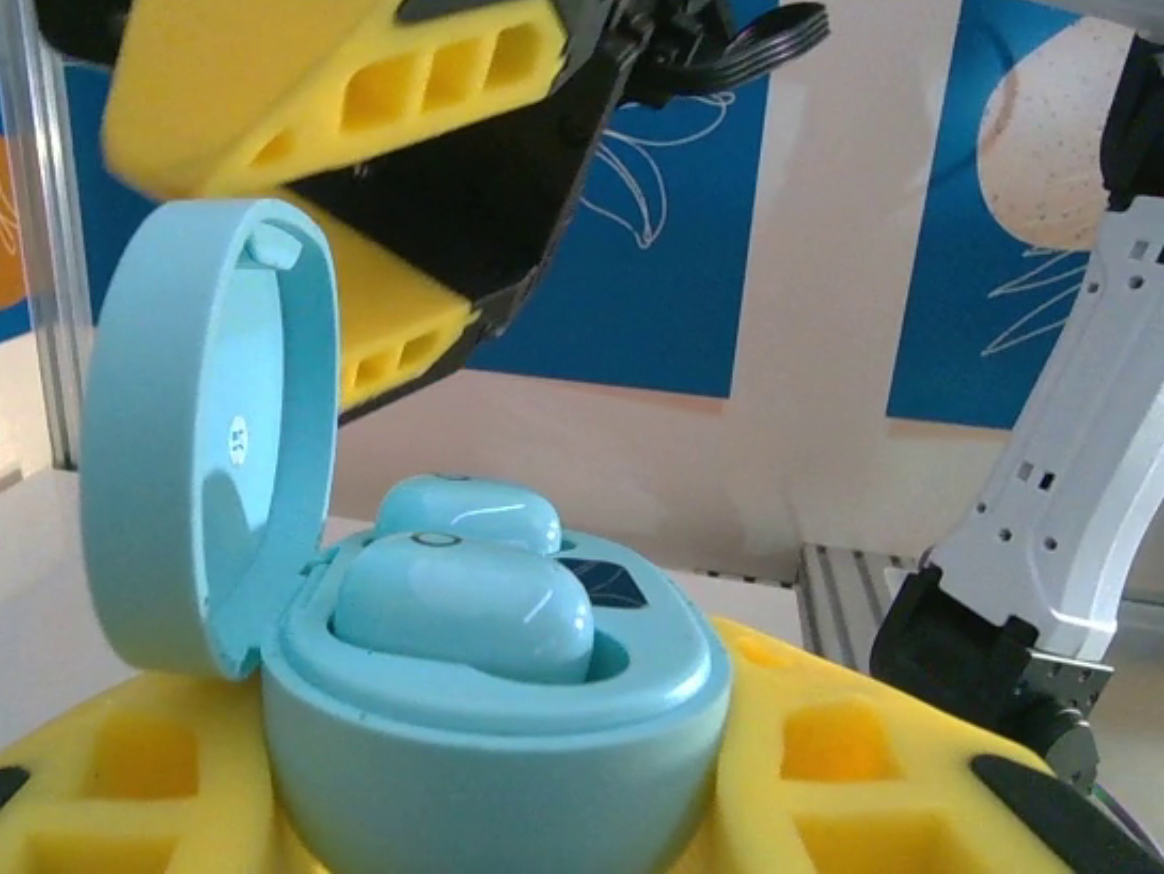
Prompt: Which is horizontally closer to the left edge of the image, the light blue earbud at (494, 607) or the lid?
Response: The lid.

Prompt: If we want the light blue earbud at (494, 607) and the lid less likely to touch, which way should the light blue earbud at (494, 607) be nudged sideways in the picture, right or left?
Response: Right.

